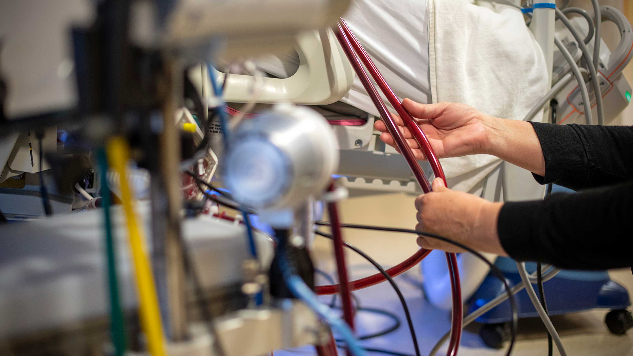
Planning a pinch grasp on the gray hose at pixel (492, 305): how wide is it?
12 millimeters
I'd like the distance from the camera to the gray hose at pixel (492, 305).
924 millimeters
